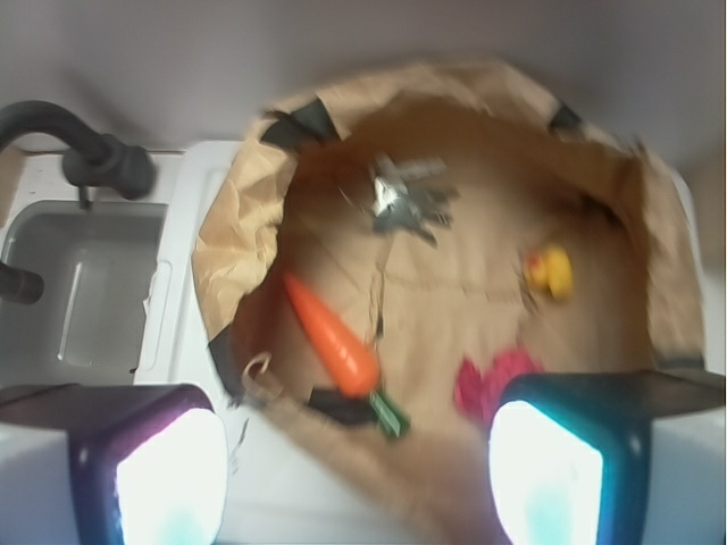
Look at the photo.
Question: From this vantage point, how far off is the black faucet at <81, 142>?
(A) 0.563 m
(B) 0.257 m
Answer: B

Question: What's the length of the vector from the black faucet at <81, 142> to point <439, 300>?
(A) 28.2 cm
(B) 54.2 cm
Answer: A

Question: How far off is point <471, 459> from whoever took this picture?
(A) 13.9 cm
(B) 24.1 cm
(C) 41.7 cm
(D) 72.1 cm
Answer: B

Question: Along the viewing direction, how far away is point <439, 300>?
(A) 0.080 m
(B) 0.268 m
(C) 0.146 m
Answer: B

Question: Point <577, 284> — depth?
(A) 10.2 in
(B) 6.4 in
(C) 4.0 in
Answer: A

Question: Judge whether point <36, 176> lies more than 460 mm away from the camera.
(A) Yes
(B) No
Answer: B

